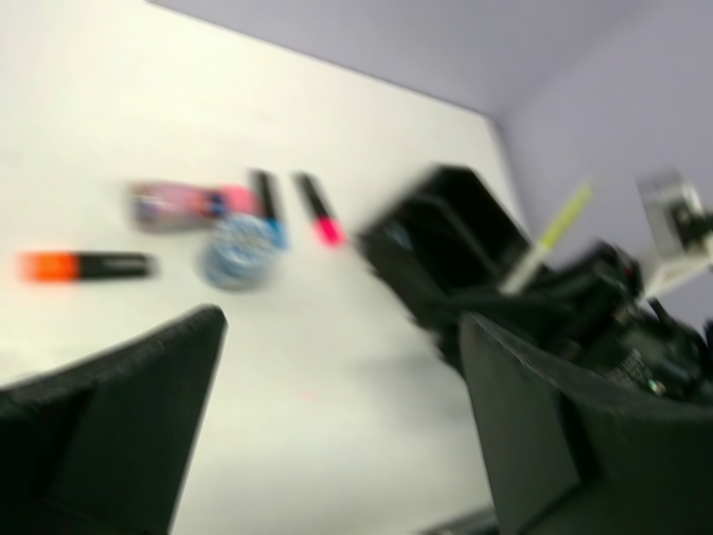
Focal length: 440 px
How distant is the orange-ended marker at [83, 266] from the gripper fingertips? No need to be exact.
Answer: approximately 36 cm
